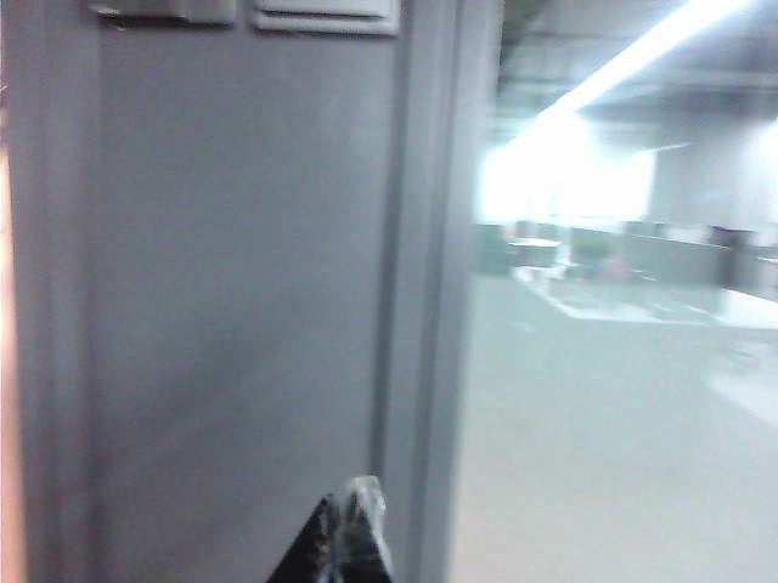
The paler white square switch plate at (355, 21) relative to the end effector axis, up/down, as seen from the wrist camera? Up: 44mm.
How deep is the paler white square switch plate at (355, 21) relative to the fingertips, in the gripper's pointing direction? 315mm.
